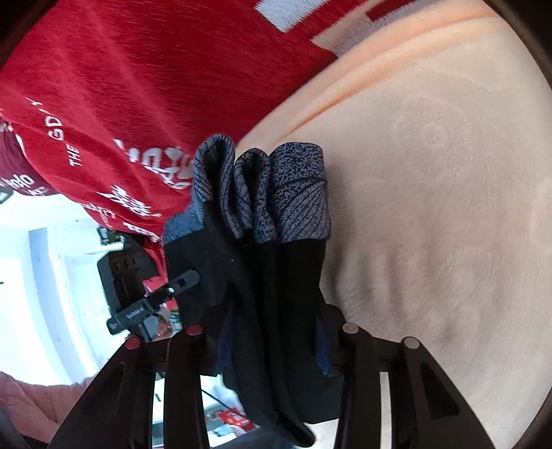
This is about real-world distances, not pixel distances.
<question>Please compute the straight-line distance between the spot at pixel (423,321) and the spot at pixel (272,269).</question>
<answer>Around 8.6 cm</answer>
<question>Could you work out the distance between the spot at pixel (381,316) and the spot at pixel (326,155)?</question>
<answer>Around 11.1 cm</answer>
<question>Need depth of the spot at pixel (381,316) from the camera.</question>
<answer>Around 10.6 cm</answer>
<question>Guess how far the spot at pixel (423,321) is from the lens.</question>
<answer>Around 8.3 cm</answer>
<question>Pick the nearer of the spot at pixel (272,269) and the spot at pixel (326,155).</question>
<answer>The spot at pixel (272,269)</answer>
